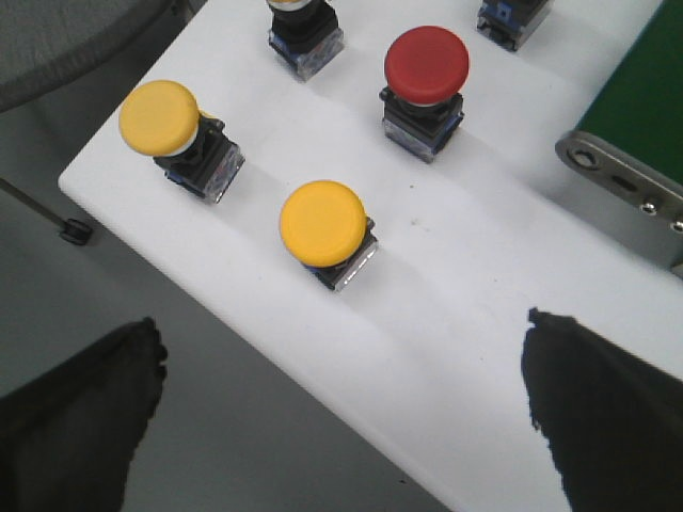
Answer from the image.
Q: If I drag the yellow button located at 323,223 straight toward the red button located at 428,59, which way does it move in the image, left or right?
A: right
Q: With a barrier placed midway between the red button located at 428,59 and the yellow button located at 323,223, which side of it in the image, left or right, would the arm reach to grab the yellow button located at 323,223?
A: left
